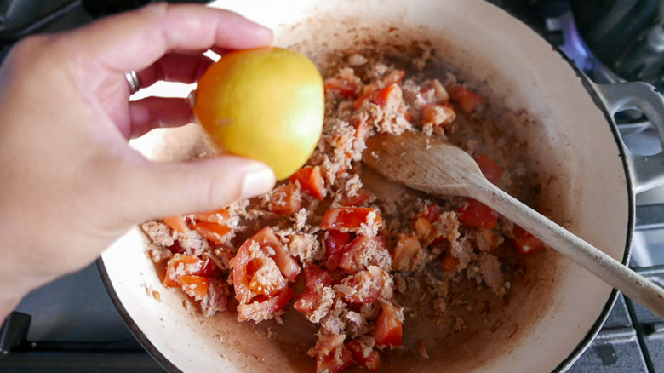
The yellow lemon @ [263, 106] lies at a distance from point [60, 123] of about 8 centimetres.
Comparing how far point [123, 197] and point [363, 289] are from the camera, the farther is point [363, 289].
From the look of it, the yellow lemon @ [263, 106] is 23 centimetres from the camera.
The range from the camera to point [60, 123] is 21 centimetres.
A string stretched from point [123, 197] to point [363, 289] would measure 14 centimetres.
Along the camera's viewing axis, point [32, 256] is 22 centimetres out.
